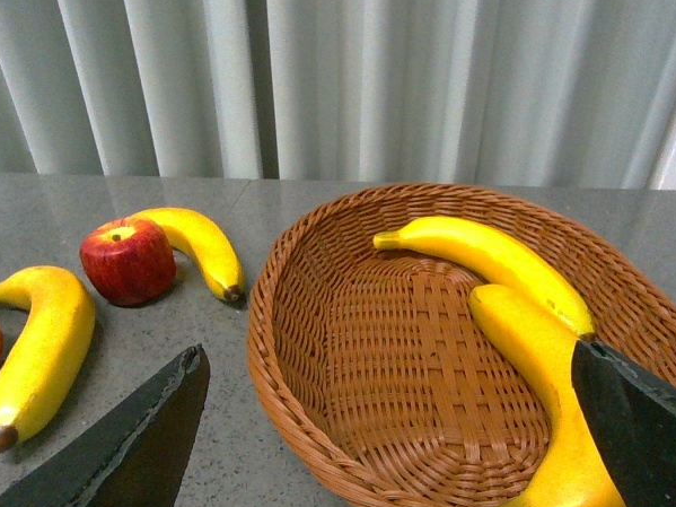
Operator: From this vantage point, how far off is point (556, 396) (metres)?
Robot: ~0.229m
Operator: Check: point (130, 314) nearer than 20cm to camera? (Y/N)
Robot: N
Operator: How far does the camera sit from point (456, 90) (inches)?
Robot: ~22.5in
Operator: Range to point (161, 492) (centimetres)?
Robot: ~7.9cm
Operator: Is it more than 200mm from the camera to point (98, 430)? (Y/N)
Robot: N
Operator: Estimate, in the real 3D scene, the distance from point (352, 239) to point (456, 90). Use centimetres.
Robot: ~29.3cm
